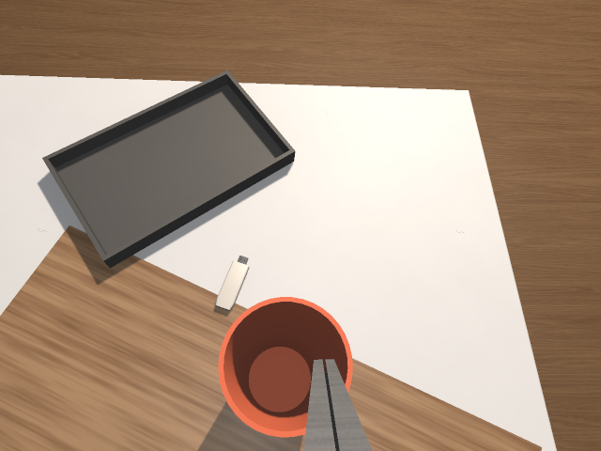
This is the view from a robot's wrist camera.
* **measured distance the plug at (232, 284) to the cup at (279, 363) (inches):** 3.0
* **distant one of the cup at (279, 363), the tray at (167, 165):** tray
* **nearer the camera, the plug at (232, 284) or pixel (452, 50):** plug at (232, 284)
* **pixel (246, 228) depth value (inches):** 15.6
